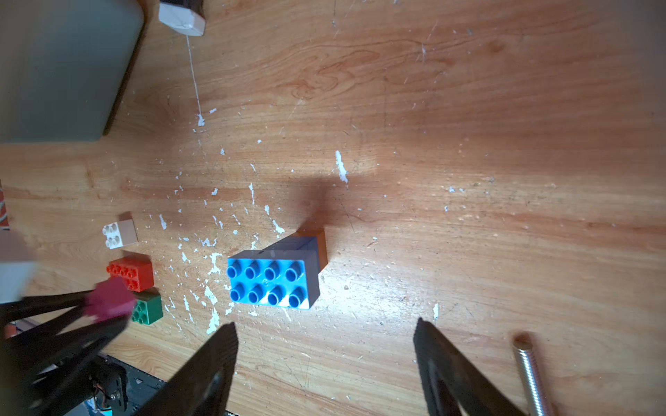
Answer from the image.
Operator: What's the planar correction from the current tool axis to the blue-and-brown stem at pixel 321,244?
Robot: 0.6 centimetres to the left and 4.1 centimetres down
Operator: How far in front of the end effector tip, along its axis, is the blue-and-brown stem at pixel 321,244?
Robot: 11.6 centimetres
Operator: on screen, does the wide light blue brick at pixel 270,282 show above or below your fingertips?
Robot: above
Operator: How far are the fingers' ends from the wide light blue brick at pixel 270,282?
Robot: 7.6 centimetres
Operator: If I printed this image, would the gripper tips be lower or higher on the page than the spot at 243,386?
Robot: higher
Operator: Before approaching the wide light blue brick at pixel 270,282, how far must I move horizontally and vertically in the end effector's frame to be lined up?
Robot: 3.9 centimetres to the left and 2.9 centimetres down
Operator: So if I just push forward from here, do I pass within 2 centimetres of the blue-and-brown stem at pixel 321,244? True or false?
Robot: false
